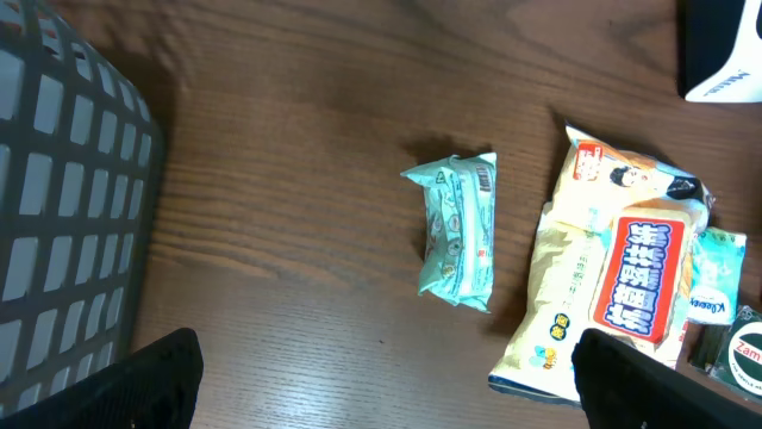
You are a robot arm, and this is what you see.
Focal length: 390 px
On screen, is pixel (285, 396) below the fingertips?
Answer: Yes.
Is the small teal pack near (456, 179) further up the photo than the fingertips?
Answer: Yes.
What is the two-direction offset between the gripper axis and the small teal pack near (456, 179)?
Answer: Right 5.3 cm / down 2.8 cm.
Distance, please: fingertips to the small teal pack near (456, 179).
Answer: About 20.2 cm.
